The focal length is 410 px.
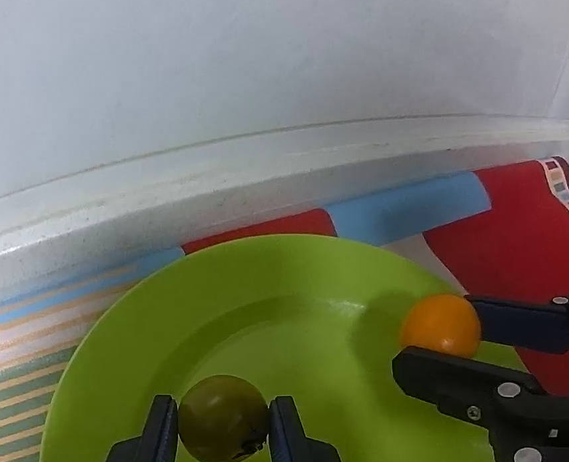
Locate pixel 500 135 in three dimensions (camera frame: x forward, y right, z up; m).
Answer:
(0.324, 0.193, 0.092)

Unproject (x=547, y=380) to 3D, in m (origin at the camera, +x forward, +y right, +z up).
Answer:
(0.196, 0.161, -0.078)

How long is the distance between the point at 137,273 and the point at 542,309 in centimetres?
18.0

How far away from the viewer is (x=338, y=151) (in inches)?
9.38

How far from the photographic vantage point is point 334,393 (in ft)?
0.549

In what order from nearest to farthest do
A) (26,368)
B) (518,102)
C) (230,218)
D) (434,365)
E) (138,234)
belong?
(434,365)
(26,368)
(138,234)
(230,218)
(518,102)

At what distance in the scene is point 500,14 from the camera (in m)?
0.239

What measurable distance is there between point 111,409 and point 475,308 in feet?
0.492

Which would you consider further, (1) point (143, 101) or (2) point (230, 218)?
(2) point (230, 218)

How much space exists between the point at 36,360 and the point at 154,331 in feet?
0.189

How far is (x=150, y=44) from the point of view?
5.90 inches

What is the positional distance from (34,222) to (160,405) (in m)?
0.114

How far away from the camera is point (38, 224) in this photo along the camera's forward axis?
0.164 metres

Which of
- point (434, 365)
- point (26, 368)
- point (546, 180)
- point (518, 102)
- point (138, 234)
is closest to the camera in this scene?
point (434, 365)

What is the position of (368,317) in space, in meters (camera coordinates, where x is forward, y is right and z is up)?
(0.196, 0.042, -0.041)

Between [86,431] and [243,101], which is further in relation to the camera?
[243,101]

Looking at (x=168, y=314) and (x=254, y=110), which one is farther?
(x=254, y=110)

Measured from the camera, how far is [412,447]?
15.3 centimetres

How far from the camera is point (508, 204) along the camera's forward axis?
309 millimetres

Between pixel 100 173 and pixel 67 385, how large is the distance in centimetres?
9.6

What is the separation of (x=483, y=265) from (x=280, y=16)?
0.196m

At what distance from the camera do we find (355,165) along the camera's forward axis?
9.53 inches

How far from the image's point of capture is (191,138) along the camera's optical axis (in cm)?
19.2
